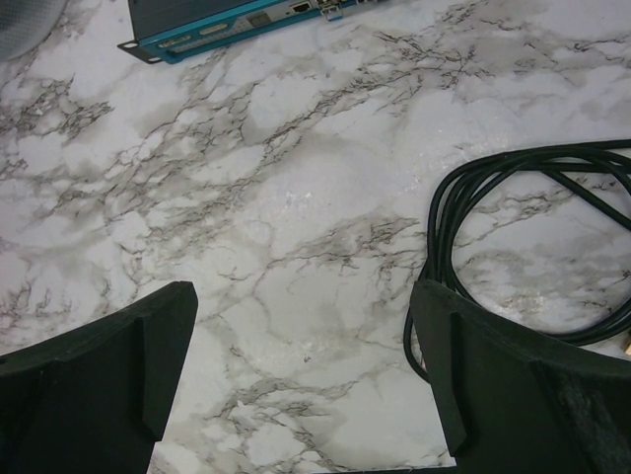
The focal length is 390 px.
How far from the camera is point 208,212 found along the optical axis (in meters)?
0.358

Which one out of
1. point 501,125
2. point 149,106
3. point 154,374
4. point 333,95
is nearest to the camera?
point 154,374

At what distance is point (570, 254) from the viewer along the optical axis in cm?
28.8

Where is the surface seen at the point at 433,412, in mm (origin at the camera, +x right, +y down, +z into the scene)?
(97, 145, 323)

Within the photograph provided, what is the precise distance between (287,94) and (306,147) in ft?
0.160

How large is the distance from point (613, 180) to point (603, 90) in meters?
0.065

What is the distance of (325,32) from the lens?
0.319 meters

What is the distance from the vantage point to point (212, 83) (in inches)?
13.68

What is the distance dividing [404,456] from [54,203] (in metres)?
0.422

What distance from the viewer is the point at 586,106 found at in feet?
0.911

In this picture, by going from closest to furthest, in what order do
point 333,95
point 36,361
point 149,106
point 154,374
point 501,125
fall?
1. point 36,361
2. point 154,374
3. point 501,125
4. point 333,95
5. point 149,106

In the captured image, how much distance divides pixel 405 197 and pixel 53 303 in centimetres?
38.3

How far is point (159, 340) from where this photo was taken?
0.381 ft

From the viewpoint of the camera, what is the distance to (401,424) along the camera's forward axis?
1.082ft

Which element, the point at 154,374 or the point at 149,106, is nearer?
the point at 154,374

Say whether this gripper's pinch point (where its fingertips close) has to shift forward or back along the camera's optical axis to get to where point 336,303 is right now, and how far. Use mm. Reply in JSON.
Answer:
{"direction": "forward", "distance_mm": 186}

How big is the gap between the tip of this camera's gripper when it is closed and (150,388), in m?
0.062

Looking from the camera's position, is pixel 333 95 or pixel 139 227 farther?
pixel 139 227

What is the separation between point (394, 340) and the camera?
32.6cm

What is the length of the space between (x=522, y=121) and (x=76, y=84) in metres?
0.412

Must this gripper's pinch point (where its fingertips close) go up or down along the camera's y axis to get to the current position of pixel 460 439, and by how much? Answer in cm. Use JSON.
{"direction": "down", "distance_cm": 3.4}

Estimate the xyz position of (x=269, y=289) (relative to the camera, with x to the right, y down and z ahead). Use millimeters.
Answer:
(-44, 46, 350)

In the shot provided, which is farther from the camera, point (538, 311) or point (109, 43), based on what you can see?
point (109, 43)

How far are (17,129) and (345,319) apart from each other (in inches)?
15.58

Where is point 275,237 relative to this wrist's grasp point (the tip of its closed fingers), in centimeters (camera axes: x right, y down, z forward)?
(-3.2, -2.1, 19.5)

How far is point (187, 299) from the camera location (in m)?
0.141

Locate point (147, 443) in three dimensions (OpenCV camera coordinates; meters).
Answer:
(-0.048, 0.058, 0.108)
